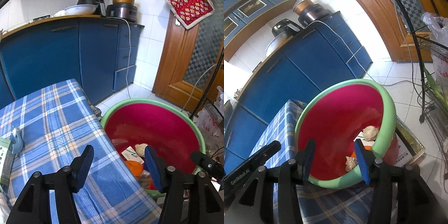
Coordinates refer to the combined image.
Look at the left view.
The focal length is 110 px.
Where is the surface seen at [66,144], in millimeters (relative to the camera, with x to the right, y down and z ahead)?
(-75, 51, 161)

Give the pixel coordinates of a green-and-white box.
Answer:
(1, 161)

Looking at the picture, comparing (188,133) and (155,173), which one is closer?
(155,173)

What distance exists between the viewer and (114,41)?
0.766 metres

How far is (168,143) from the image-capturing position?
316 millimetres

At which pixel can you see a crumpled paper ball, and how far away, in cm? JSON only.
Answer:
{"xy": [141, 148], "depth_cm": 39.1}

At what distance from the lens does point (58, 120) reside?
198 millimetres

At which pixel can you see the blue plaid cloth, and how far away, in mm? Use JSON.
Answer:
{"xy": [66, 122], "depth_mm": 195}

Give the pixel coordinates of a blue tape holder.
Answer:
(17, 139)

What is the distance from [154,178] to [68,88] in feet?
0.937

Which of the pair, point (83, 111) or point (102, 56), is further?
point (102, 56)

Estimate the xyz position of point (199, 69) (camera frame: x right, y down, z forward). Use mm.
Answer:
(824, -435, 724)

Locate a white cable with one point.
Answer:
(129, 56)

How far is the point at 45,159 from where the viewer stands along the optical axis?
0.455 feet

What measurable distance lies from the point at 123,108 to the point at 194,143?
205 millimetres

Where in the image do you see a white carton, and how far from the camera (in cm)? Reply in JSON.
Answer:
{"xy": [132, 155], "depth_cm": 39.3}

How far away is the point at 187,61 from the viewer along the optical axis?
76.7 cm

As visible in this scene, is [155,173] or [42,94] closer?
[155,173]

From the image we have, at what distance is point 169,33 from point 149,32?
0.235m

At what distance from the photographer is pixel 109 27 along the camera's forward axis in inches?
25.12

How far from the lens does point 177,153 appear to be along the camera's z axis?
0.876ft

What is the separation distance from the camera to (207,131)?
0.372 meters

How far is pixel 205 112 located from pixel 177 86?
65.1 cm
